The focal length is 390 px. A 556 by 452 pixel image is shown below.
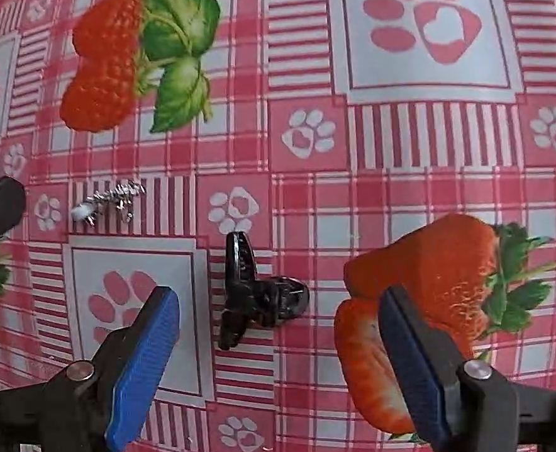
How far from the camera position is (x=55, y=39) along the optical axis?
6.60 inches

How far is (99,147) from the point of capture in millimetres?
159

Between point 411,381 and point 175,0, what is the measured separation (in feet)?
0.574

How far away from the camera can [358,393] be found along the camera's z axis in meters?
0.135

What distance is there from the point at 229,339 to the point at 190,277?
1.13 inches

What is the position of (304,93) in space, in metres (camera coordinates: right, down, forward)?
(0.010, -0.050, 0.140)

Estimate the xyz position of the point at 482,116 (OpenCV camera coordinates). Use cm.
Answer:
(7.6, -3.9, 12.5)

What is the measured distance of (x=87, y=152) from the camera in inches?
6.32

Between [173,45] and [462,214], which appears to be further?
[173,45]

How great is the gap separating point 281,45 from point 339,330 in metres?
0.112

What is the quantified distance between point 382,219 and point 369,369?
5.6 cm

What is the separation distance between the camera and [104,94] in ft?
0.521

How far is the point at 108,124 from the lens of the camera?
158 mm

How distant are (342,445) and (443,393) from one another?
0.278 ft

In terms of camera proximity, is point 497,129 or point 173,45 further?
point 173,45

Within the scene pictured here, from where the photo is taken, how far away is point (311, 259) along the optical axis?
0.459 ft

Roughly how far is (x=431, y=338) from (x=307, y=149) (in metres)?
0.081

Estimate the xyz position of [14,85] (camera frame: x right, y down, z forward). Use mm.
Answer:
(-153, -78, 174)

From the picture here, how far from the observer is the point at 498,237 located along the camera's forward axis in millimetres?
124

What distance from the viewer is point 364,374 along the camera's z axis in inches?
5.29

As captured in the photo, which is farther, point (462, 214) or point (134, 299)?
point (134, 299)
